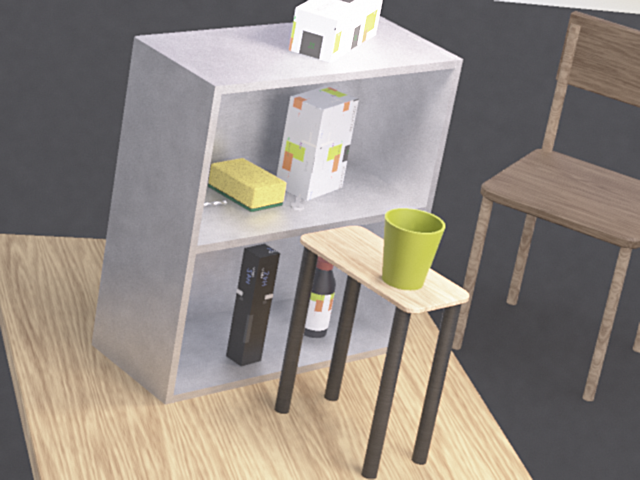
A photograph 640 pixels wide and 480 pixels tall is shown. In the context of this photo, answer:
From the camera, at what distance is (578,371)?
523.7 cm

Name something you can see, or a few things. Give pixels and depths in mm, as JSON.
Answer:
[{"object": "bottle", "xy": [320, 300], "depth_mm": 3336}]

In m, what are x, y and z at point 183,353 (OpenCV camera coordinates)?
(-0.221, 0.184, 3.233)

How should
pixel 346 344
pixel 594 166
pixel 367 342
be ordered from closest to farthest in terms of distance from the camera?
pixel 346 344
pixel 367 342
pixel 594 166

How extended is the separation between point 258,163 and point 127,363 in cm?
40.7

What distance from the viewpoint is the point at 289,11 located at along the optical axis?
768.3cm

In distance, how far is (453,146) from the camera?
662.7 centimetres

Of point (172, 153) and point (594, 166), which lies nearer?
point (172, 153)

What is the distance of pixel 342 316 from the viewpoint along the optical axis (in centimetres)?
314.2

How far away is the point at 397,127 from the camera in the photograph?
3.32 meters

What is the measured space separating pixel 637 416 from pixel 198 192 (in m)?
2.38

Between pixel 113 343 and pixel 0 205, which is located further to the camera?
pixel 0 205

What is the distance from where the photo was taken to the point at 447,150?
658.3cm

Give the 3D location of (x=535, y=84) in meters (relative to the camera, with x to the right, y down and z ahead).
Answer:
(0.797, -0.575, 7.377)

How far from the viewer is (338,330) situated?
3154 mm

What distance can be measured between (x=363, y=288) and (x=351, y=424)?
1.210 ft

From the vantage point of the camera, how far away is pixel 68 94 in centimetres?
645.9

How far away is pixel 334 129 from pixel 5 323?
24.51 inches
